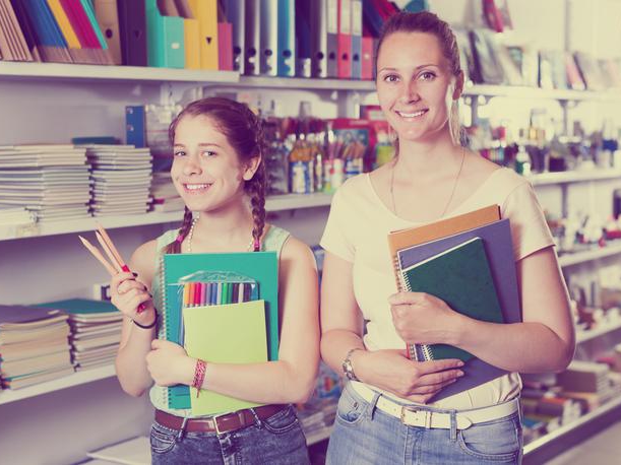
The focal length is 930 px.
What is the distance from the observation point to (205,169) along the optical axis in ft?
5.75

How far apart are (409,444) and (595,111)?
481 centimetres

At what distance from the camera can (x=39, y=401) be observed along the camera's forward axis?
290 cm

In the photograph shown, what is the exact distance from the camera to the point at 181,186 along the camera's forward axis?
175cm

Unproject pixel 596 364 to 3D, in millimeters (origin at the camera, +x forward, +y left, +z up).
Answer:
(5187, -1600, -743)

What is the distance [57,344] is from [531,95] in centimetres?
300

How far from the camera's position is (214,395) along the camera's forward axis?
66.1 inches

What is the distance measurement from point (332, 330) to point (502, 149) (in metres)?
3.02

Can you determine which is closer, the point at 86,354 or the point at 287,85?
the point at 86,354

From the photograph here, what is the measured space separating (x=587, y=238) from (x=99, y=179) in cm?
330

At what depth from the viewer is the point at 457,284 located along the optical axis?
151 cm

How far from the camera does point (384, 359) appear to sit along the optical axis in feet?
5.14

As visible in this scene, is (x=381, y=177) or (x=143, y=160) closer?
(x=381, y=177)

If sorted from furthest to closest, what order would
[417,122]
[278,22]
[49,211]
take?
1. [278,22]
2. [49,211]
3. [417,122]

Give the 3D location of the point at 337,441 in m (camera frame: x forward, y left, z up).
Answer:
(1.71, -0.05, -0.38)

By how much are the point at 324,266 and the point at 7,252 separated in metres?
1.41

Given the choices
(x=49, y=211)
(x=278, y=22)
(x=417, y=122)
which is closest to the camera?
(x=417, y=122)

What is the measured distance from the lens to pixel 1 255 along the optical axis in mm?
2777

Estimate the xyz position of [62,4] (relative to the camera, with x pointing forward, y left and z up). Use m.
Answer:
(2.49, 0.66, 0.61)

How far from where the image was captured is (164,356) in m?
1.66

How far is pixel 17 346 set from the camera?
2.46 metres

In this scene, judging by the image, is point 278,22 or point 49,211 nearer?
point 49,211

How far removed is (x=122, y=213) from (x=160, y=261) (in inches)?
36.3
